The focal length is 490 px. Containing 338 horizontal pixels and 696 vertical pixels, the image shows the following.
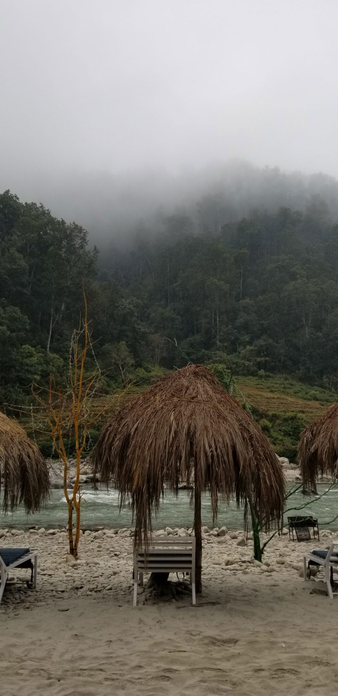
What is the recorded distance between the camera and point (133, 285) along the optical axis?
7292 centimetres

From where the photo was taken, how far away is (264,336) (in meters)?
52.9

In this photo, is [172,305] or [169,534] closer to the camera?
[169,534]

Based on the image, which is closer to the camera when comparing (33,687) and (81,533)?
(33,687)

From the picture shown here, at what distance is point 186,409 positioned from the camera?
4.56 meters

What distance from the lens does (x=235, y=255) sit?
6591 cm

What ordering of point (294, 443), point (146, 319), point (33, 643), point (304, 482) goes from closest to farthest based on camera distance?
point (33, 643), point (304, 482), point (294, 443), point (146, 319)

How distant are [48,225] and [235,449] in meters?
42.5

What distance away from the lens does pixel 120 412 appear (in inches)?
200

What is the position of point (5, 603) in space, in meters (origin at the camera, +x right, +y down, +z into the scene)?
(-1.62, 2.54, 4.91)

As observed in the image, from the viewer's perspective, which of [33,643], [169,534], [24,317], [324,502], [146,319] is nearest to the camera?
[33,643]

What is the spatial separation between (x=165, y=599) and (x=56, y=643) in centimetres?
133

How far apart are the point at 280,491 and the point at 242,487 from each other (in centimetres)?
42

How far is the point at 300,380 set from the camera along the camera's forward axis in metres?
47.9

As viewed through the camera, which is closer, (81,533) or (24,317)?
(81,533)

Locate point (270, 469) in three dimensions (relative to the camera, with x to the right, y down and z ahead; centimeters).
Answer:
(95, 114, 461)

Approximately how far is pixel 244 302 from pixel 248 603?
53.4 meters

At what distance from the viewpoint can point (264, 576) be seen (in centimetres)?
610

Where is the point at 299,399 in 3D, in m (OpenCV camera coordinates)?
(10.52, 4.12, 39.70)

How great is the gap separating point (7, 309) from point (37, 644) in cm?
3187

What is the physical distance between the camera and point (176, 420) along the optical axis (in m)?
4.45

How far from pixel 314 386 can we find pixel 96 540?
39.3 meters

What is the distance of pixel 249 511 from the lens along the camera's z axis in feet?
20.2
